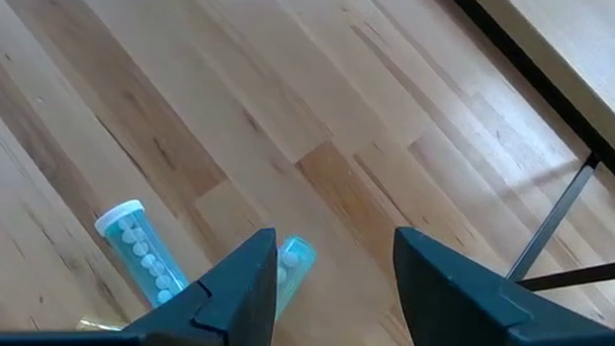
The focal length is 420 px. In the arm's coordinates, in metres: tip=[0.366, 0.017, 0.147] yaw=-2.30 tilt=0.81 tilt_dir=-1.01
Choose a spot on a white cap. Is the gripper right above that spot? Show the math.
White cap: pixel (129, 206)
Spot straight below the gripper: (246, 304)
Error right in the picture ≈ -0.072 m
Error up in the picture ≈ 0.048 m
Picture right, in the arm's axes = (cos(yaw), sin(yaw)) = (cos(-2.30), sin(-2.30)) = (-0.666, -0.746)
Picture up, in the arm's axes = (-sin(yaw), cos(yaw)) = (0.746, -0.666)
Move = error right × picture right + error up × picture up = -0.072 × (-0.666, -0.746) + 0.048 × (0.746, -0.666) = (0.084, 0.022) m
Goal = tip + move = (0.366, 0.017) + (0.084, 0.022) = (0.450, 0.039) m
Distance to move = √(0.084² + 0.022²) = 0.087 m
Lined up (within 0.02 m)? 0.087 ≥ 0.02, so no
